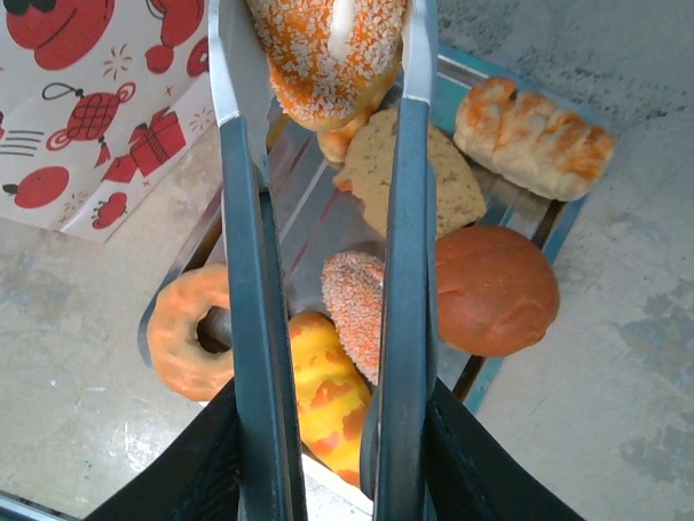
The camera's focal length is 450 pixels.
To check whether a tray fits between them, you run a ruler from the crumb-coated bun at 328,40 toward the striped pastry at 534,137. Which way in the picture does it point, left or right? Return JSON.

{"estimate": "right"}

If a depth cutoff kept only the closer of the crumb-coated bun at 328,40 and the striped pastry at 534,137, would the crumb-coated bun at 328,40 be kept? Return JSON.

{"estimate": "yes"}

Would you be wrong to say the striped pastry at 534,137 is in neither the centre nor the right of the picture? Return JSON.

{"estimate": "yes"}

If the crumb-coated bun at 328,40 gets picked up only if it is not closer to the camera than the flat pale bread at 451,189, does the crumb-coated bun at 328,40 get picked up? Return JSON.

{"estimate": "no"}

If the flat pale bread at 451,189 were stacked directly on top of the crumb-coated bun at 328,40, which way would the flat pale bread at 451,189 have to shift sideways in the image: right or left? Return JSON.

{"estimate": "left"}

